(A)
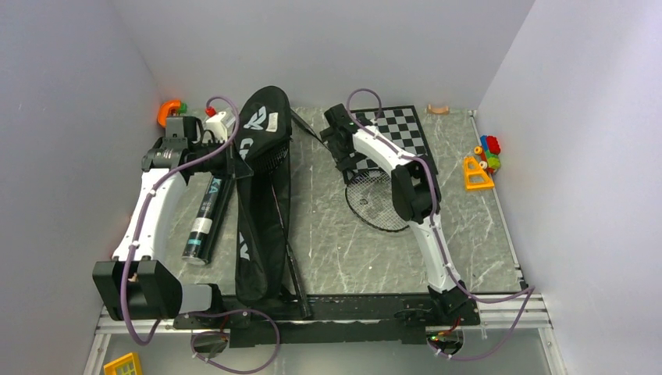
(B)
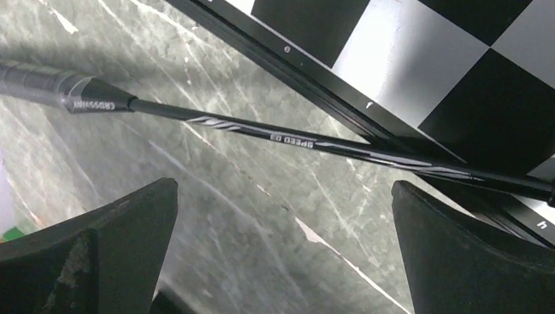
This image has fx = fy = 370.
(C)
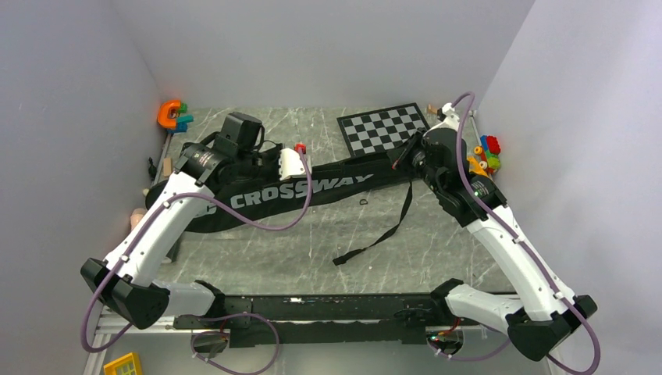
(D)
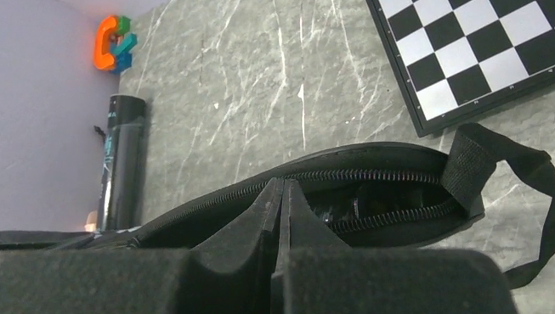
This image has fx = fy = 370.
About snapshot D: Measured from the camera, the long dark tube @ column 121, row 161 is 72.5 cm away.
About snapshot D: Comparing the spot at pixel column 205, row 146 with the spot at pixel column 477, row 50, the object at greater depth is the spot at pixel column 205, row 146.
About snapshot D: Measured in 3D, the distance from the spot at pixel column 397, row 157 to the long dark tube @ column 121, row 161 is 65.3 cm.
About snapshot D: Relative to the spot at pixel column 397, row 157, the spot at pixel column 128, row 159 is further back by 55.4 cm.
